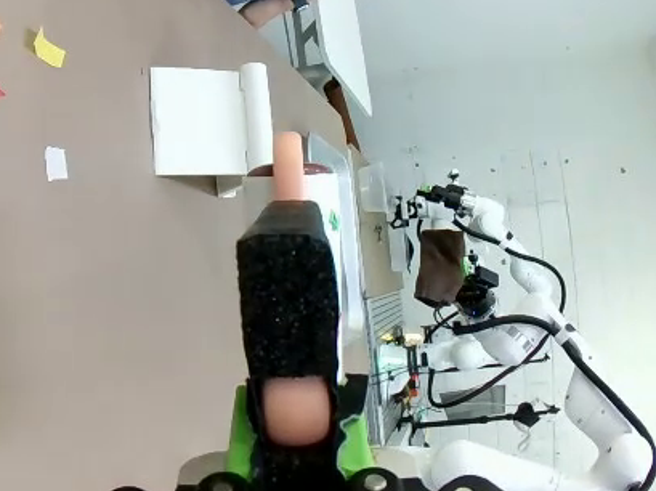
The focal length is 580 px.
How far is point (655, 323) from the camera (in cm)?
328.4
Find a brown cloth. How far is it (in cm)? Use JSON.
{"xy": [441, 246], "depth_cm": 108.0}
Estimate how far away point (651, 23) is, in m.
3.13
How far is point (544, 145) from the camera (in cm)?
373.9
